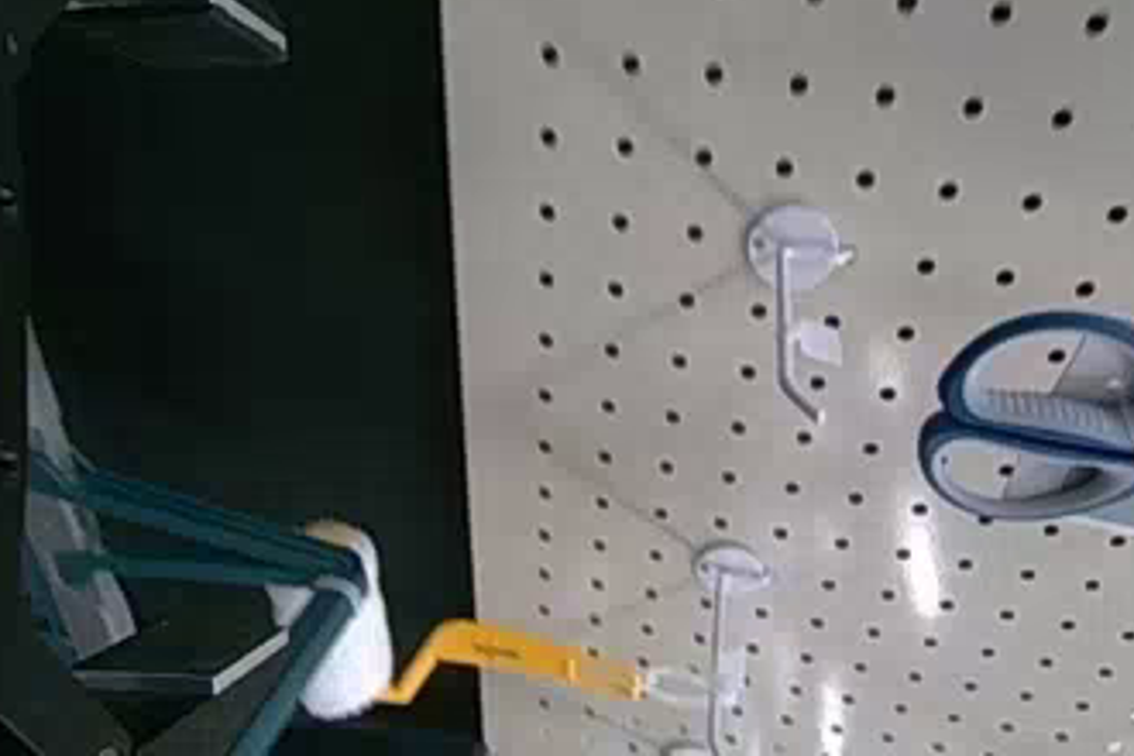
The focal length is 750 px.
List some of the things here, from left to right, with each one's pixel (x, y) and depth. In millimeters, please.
- white pegboard hook: [726, 572]; 366 mm
- white pegboard hook: [792, 245]; 275 mm

